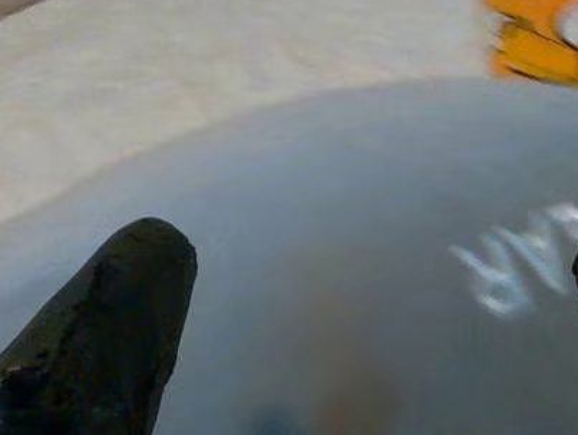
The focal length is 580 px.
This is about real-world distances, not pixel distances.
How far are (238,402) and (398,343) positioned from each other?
0.042 m

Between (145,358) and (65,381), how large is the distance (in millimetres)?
15

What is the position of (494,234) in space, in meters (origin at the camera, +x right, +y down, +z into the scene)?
(0.060, 0.005, 0.164)

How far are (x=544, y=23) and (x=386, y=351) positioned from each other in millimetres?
605

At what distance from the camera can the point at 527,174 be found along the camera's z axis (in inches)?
7.10

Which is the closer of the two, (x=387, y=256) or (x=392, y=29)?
(x=387, y=256)

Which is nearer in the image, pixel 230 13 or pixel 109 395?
pixel 109 395

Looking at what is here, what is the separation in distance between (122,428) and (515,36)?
0.644m

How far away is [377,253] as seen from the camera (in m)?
0.160

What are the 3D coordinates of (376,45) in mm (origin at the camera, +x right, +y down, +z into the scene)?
(101, -198, 657)

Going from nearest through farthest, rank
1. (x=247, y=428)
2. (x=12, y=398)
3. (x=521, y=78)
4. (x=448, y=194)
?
(x=12, y=398)
(x=247, y=428)
(x=448, y=194)
(x=521, y=78)

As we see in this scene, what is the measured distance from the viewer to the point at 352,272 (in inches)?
6.15

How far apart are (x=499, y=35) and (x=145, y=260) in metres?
0.626

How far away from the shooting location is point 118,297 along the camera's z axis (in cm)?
8.0

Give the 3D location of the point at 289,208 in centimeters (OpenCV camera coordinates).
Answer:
(0.0, -0.3, 17.4)

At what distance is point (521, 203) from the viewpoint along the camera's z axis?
0.564ft

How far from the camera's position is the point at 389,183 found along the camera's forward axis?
178 millimetres

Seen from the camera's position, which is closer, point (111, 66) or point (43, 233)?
point (43, 233)

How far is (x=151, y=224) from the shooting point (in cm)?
10.1

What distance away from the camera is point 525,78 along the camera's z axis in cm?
53.6

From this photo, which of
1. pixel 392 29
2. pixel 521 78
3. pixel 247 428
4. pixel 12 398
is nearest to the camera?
pixel 12 398

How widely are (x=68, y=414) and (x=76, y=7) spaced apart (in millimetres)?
930

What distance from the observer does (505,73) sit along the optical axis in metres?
0.550
